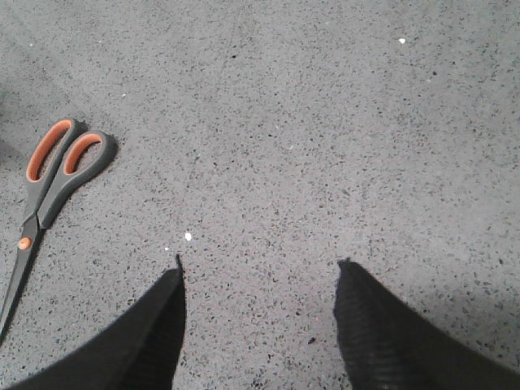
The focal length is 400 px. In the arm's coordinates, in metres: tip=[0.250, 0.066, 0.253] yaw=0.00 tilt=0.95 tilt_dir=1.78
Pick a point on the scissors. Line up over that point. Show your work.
Scissors: pixel (53, 183)
Spot straight below the gripper: (333, 363)
Error right in the image ~ -0.215 m
Error up in the image ~ 0.151 m
Image right, in the arm's axes = (cos(yaw), sin(yaw)) = (cos(0.00), sin(0.00)) = (1.000, 0.000)
Image up, in the arm's axes = (-sin(yaw), cos(yaw)) = (0.000, 1.000)
Move = error right * image right + error up * image up = -0.215 * (1.000, 0.000) + 0.151 * (0.000, 1.000) = (-0.215, 0.151) m
New position = tip + move = (0.250, 0.066) + (-0.215, 0.151) = (0.035, 0.217) m
Distance to move = sqrt((-0.215)**2 + 0.151**2) = 0.263 m
Lined up before moving (within 0.02 m)? 0.263 >= 0.02, so no
